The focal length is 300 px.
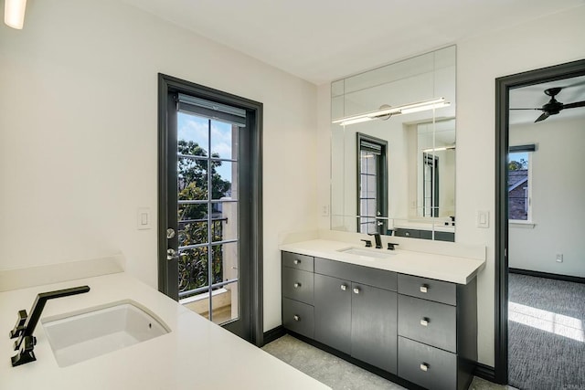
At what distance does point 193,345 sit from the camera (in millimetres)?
909

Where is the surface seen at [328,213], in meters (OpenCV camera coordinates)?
(0.38, 0.19, 3.14)

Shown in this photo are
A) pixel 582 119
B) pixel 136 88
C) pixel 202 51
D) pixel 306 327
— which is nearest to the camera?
pixel 136 88

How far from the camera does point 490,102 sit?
2152 mm

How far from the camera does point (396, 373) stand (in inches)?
80.7

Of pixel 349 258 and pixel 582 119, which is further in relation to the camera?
pixel 582 119

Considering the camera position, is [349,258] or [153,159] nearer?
[153,159]

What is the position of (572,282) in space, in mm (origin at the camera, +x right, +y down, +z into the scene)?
(4188, 1312, 4461)

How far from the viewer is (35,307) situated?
92cm

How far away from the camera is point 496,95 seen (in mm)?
2115

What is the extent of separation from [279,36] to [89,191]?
1655 millimetres

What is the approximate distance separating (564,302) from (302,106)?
3982 millimetres

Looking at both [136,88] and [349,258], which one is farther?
[349,258]

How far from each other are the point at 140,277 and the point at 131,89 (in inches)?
46.5

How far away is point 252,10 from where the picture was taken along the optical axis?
191cm

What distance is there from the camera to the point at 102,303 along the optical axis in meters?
1.26

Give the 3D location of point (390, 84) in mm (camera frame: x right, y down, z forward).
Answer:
(877, -987, 2664)

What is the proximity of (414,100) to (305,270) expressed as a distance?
1743mm

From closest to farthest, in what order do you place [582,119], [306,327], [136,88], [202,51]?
[136,88] → [202,51] → [306,327] → [582,119]

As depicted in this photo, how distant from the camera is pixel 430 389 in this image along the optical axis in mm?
1908

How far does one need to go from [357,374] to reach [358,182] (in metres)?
1.65

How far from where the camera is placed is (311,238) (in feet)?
10.3

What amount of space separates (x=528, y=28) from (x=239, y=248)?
2659mm
